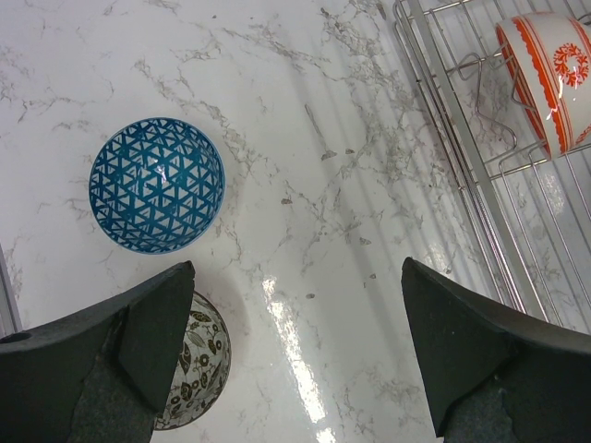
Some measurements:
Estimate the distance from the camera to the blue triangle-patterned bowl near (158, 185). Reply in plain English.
It's roughly 35.2 centimetres from the lens.
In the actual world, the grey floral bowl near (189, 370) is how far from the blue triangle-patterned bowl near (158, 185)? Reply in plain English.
~17.8 centimetres
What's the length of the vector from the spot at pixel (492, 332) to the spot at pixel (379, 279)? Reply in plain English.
Looks like 27.0 centimetres.
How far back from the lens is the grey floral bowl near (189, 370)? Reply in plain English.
It's roughly 33.1 centimetres from the lens.
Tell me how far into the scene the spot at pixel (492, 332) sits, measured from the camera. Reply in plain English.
Roughly 7.8 centimetres from the viewpoint.
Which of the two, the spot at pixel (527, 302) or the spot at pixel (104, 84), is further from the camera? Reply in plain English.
The spot at pixel (104, 84), I'd say.
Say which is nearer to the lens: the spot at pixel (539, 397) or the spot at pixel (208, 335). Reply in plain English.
Should be the spot at pixel (539, 397).
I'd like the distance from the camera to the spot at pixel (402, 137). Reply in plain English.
Looks like 35.7 centimetres.
